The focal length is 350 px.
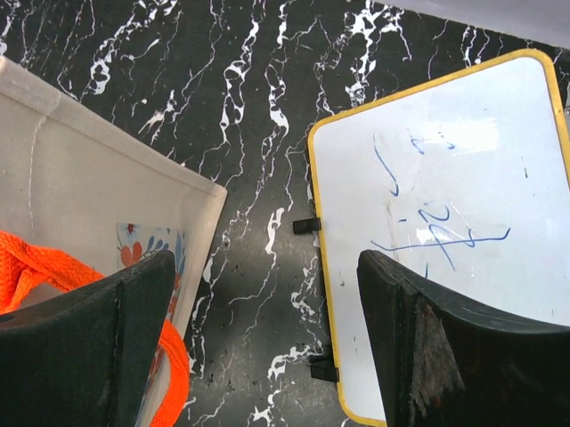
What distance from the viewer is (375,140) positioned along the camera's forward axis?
0.329 meters

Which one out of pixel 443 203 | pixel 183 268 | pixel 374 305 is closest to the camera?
pixel 374 305

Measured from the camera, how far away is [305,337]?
0.372 m

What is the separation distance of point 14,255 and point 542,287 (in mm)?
317

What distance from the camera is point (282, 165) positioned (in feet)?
1.297

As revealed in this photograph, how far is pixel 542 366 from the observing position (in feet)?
0.172

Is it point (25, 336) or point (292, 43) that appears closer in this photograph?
point (25, 336)

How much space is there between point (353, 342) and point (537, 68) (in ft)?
0.898

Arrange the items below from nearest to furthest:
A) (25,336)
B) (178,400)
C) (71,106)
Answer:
1. (25,336)
2. (71,106)
3. (178,400)

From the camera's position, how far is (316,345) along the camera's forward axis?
1.217 ft

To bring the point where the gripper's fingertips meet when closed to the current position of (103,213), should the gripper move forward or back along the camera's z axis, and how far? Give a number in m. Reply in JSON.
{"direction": "forward", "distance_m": 0.062}

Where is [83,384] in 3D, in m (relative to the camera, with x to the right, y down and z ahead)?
(-0.046, 0.038, 0.079)

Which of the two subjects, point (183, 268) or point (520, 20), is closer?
point (183, 268)

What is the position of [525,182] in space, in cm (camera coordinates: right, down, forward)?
(18.0, -2.6, 26.1)

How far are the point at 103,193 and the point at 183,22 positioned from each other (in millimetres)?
304

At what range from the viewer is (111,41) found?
0.414 metres

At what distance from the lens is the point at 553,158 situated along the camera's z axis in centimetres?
25.2

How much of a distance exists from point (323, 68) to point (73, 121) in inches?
12.10

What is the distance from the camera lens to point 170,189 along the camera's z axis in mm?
293

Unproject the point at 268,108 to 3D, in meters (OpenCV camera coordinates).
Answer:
(-0.020, -0.125, 0.404)

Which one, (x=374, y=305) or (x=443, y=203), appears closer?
(x=374, y=305)

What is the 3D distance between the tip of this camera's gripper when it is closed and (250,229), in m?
0.239

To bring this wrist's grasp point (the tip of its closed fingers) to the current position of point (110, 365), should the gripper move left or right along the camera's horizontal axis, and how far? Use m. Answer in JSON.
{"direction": "left", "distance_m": 0.038}

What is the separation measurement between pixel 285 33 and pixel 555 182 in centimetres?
32.1

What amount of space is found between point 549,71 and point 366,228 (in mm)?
183

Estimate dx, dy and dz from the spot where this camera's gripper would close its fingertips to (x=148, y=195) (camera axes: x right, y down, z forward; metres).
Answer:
(-0.095, -0.033, 0.112)

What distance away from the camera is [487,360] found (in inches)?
2.39
